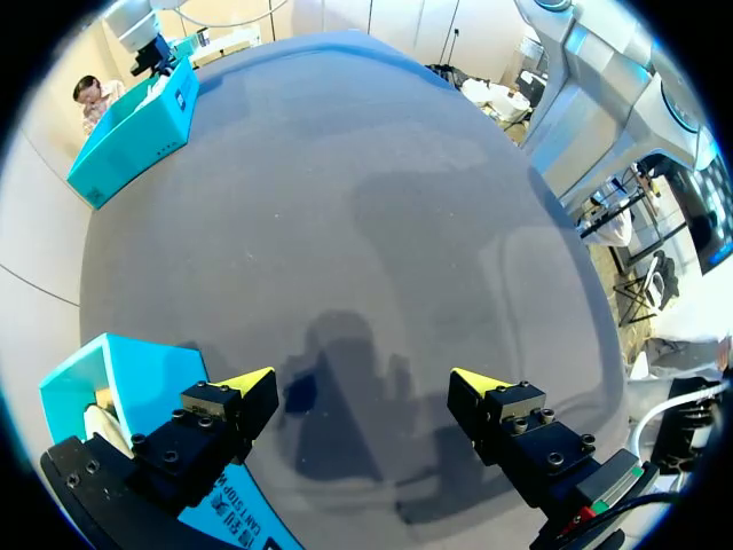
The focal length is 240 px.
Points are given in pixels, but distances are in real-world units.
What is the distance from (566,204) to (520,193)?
1.754 feet

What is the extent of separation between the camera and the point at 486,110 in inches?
66.12

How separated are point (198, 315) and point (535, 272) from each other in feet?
1.502

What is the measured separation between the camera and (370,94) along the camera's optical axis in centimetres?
39.7

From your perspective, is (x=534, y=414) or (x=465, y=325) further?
(x=465, y=325)

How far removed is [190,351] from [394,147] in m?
0.401

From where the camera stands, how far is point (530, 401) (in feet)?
0.197

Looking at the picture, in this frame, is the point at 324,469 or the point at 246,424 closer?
the point at 246,424

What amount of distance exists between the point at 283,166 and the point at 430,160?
22.5 cm

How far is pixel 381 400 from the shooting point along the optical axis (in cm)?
23.1

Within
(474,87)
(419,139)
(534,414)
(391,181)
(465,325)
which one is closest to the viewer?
(534,414)

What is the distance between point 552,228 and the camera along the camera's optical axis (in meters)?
0.323

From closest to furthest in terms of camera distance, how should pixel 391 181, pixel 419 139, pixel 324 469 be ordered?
pixel 324 469 → pixel 391 181 → pixel 419 139

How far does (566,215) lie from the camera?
33.9 centimetres

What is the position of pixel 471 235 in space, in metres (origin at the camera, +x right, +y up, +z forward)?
(0.143, 0.060, 0.300)

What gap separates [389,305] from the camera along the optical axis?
26.3 centimetres

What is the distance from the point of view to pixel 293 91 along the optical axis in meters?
0.394

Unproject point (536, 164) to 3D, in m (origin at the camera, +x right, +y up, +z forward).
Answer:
(0.573, 0.387, 0.588)

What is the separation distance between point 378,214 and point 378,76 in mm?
436

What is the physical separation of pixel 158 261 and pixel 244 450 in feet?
1.088

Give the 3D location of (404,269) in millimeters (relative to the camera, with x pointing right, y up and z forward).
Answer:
(46, 12, 278)

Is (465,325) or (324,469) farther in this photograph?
(465,325)

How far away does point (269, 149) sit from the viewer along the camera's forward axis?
32.7 cm
